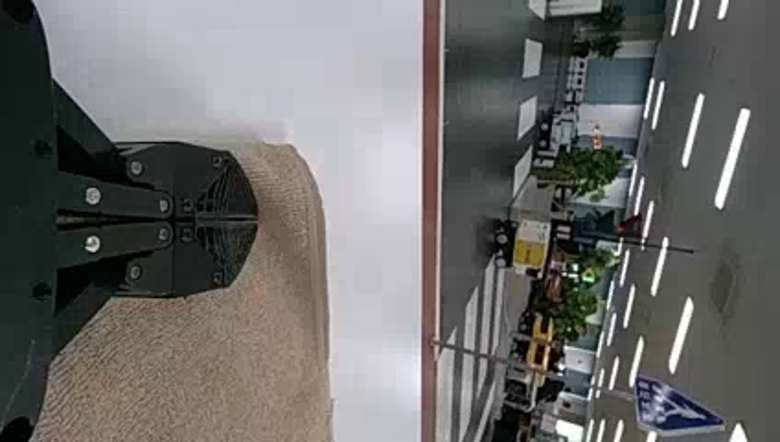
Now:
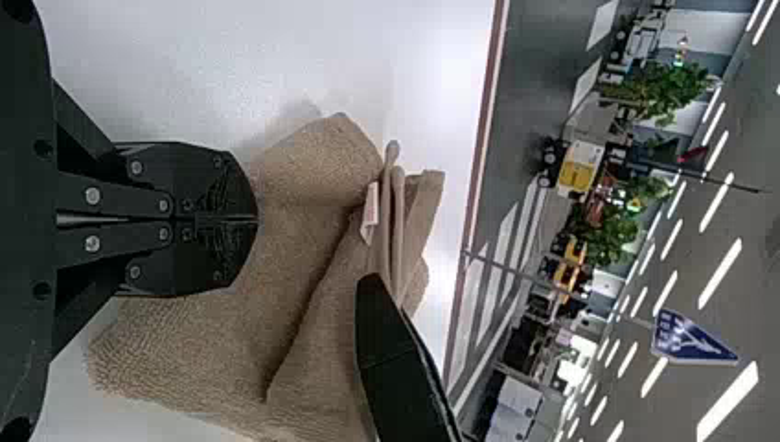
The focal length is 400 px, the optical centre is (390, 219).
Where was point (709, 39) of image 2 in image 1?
[617, 126]
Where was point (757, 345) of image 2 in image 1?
[735, 404]
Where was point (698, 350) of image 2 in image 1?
[683, 419]
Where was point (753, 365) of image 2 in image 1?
[739, 428]
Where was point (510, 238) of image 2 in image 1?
[477, 322]
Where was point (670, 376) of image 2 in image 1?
out of view
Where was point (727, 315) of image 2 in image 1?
[699, 376]
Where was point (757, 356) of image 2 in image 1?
[739, 416]
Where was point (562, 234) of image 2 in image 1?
[527, 313]
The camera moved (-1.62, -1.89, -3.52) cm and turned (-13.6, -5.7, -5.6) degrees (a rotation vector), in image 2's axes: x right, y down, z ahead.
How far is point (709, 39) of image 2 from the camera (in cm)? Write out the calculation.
Match in image 1: (617, 126)
Lens distortion: small
Corrected for the turn = (617, 126) rotated by (13.6, 5.7, 5.6) degrees = (711, 37)
Disparity in x = 711 − 709 = 2 px, too small to triangulate
Depth ≈ 1178.5 cm
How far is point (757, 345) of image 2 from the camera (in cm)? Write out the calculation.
Match in image 1: (735, 404)
Lens distortion: small
Corrected for the turn = (735, 404) rotated by (13.6, 5.7, 5.6) degrees = (759, 343)
Disparity in x = 759 − 757 = 2 px, too small to triangulate
Depth ≈ 407.2 cm
